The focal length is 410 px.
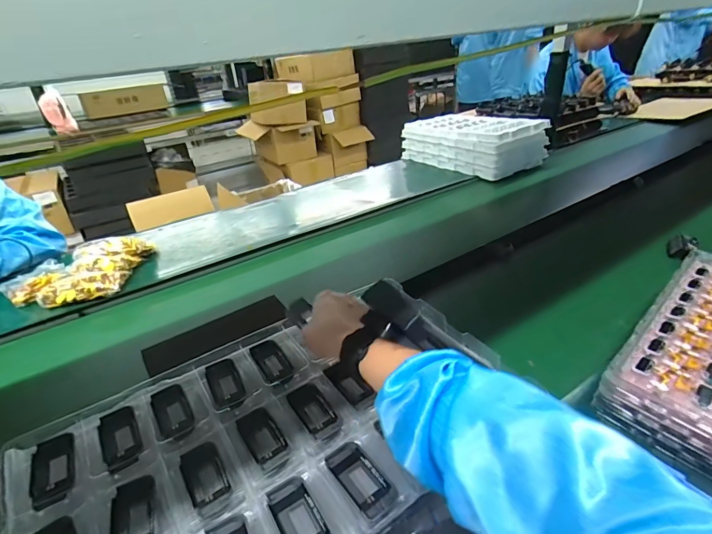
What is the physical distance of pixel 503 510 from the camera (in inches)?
9.96

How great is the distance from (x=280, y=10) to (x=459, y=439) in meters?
0.605

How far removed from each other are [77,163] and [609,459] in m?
2.687

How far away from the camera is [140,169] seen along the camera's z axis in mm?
2429

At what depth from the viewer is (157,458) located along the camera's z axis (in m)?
0.406

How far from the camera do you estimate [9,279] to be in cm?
88.1

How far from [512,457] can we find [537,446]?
1.8 centimetres

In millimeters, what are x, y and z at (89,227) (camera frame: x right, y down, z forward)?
(-1561, -232, 2375)

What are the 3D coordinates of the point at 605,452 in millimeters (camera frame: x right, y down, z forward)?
(151, 113, 246)

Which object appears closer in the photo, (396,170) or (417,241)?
(417,241)

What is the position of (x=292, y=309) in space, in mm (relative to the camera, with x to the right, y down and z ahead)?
(-83, 55, 526)

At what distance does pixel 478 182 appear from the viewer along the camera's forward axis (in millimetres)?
1306

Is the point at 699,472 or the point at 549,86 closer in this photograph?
the point at 699,472

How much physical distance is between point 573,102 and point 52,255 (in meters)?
1.738

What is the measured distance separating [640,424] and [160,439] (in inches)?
20.63

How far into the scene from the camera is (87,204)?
232.7 cm

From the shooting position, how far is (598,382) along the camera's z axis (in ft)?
1.590

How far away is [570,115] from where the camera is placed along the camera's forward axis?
159.4cm

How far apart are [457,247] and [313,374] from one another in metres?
0.838

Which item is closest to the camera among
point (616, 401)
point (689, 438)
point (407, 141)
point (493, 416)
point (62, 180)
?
point (493, 416)

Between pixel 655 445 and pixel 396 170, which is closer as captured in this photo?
pixel 655 445

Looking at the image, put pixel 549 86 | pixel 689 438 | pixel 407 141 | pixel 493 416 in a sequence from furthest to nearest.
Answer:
pixel 407 141, pixel 549 86, pixel 689 438, pixel 493 416

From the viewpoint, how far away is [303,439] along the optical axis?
41.9cm
